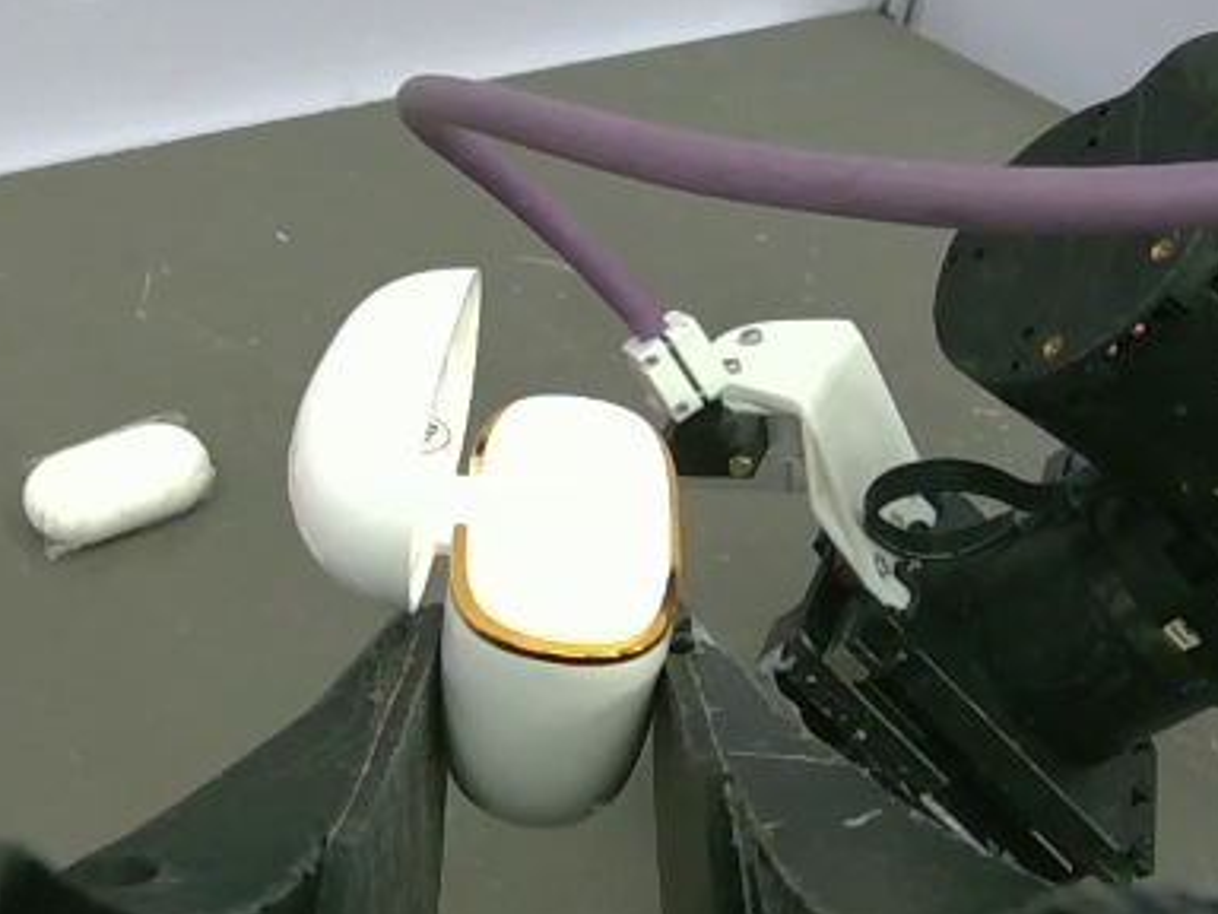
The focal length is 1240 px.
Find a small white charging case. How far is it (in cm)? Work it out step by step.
Position in the image: (559, 531)
Edges: (364, 303), (643, 742)
Size in pixels = sqrt((643 - 364)**2 + (742 - 303)**2) = 520 px
Real size ~ 5.5 cm
Distance = focal length * real size / size in pixels = 1240 * 5.5 / 520 = 13.1 cm
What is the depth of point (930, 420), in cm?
55.6
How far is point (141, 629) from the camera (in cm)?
42.2
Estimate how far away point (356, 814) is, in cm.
8.6
